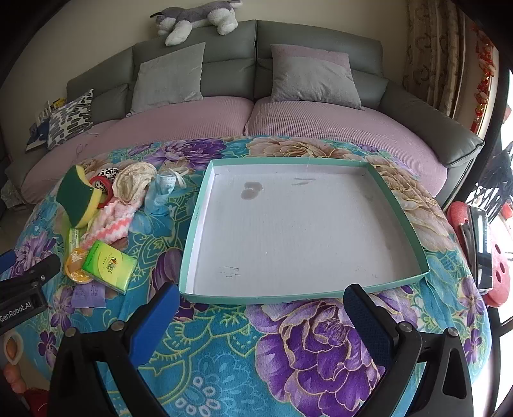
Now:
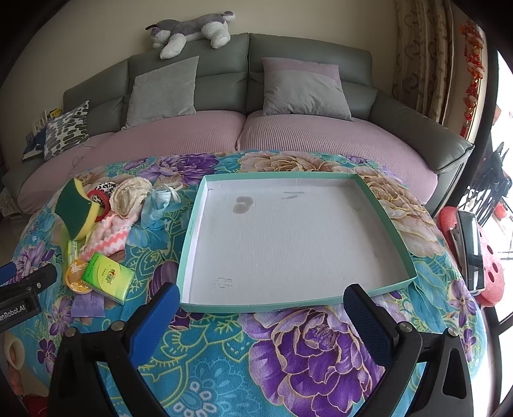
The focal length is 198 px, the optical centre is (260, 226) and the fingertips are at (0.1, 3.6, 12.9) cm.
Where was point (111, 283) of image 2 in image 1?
[112, 273]
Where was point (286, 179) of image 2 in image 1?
[296, 165]
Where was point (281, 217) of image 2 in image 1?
[291, 204]
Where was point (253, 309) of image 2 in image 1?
[261, 300]
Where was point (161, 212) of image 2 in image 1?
[165, 197]
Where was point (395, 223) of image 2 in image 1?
[407, 215]
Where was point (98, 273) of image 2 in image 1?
[99, 262]
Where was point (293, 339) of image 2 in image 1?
[302, 333]
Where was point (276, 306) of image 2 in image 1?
[285, 298]
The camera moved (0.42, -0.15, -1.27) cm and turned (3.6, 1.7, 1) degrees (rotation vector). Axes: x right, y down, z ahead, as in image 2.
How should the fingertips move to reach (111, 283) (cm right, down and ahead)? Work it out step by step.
Same point in image 1: (112, 273)
Lens distortion: too large to triangulate
Depth ≈ 18.0 cm
Right of the camera ≈ -17.8 cm
Down from the camera ≈ 6.9 cm
Offset = (right, down, depth) − fingertips = (-17.8, 6.9, 18.0) − (0.1, 3.6, 12.9) = (-17.9, 3.3, 5.1) cm
Between the fingers? no
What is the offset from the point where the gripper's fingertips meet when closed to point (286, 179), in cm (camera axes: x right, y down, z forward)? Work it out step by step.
Same point in image 1: (296, 165)
Lens distortion: small
Without the rotation = (296, 165) rotated by (-3.6, -1.7, -1) degrees = (288, 178)
Parallax in x = 288 − 286 = 2 px, too small to triangulate
Depth ≈ 33.9 cm
Right of the camera ≈ 4.6 cm
Down from the camera ≈ -8.2 cm
Offset = (right, down, depth) − fingertips = (4.6, -8.2, 33.9) − (0.1, 3.6, 12.9) = (4.5, -11.8, 21.0) cm
Between the fingers? no
